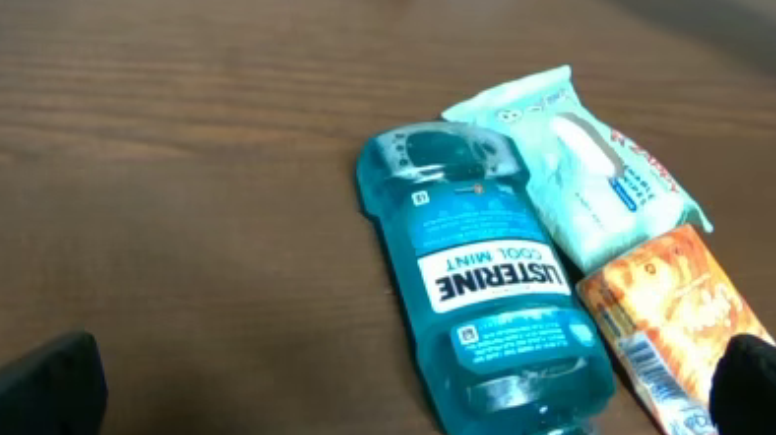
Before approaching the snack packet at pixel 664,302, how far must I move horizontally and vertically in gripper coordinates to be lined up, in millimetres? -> Right 98 mm and down 85 mm
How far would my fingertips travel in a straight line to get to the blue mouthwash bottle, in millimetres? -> 127 mm
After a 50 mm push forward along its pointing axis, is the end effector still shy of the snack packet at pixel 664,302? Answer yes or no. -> Yes
